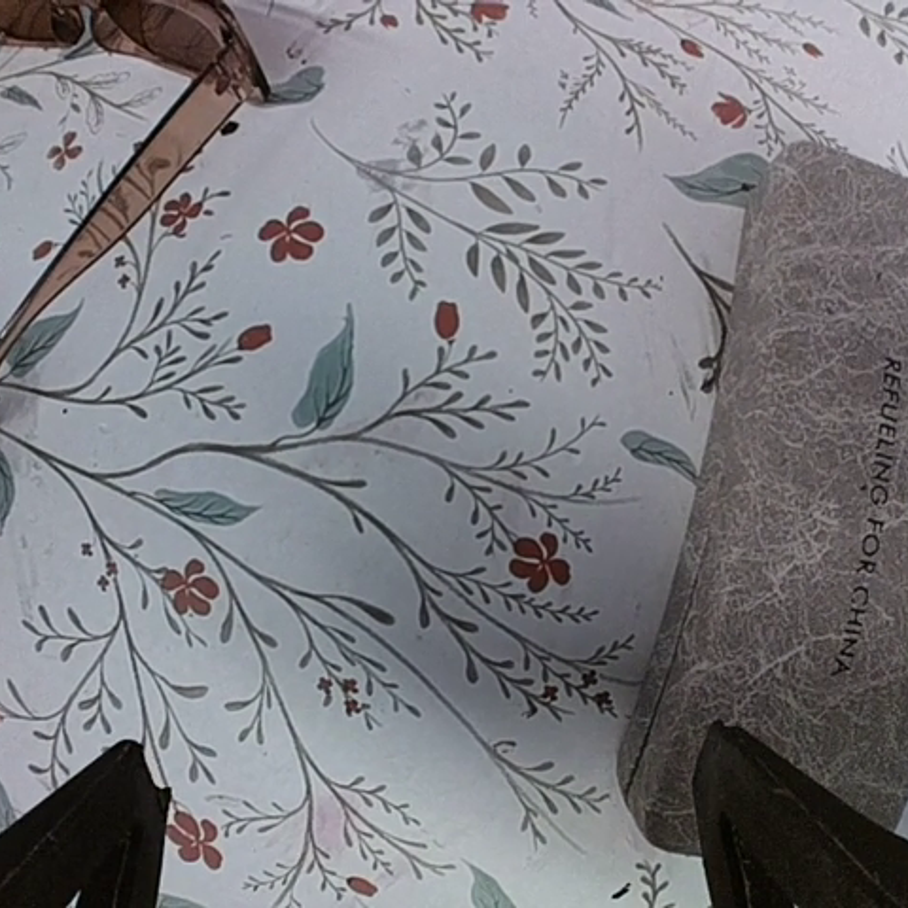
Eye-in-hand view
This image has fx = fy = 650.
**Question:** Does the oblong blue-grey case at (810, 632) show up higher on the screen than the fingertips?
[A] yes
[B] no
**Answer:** A

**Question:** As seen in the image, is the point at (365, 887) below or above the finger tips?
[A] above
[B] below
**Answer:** B

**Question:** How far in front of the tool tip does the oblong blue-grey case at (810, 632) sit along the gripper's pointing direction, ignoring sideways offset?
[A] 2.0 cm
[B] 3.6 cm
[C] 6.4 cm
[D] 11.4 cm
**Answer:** A

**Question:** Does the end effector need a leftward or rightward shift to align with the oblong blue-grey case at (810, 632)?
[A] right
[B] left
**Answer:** A

